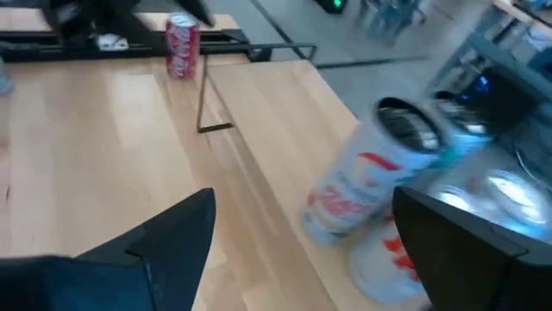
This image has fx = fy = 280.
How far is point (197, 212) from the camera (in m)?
0.085
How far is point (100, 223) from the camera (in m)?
0.380
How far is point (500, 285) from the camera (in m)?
0.061
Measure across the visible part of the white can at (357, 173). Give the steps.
Real size ≈ 15.2 cm
Endpoints: (302, 223), (423, 115)
Size in pixels = √((423 − 302)² + (223 − 115)²) = 162 px
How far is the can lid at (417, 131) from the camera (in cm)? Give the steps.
Real size ≈ 5.4 cm
Endpoints: (380, 102), (439, 149)
Size in pixels = √((439 − 380)² + (149 − 102)²) = 75 px
Distance = focal length × real size / size in pixels = 280 × 5.4 / 75 = 20.2 cm
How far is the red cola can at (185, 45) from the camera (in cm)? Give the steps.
Real size ≈ 6.0 cm
Endpoints: (167, 45), (198, 45)
Size in pixels = 198 − 167 = 31 px
Distance = focal length × real size / size in pixels = 280 × 6.0 / 31 = 54.2 cm
